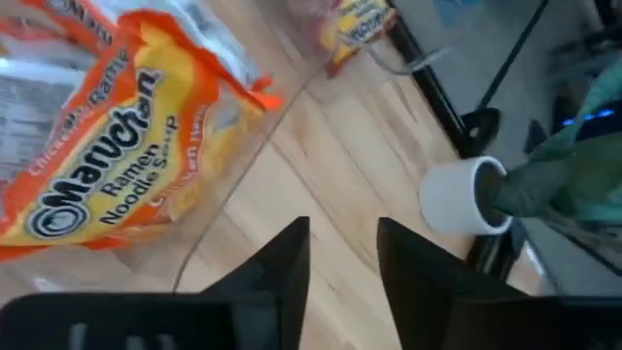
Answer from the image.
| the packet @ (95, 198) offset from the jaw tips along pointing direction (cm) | 4 |
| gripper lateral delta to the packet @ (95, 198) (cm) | 11 left |
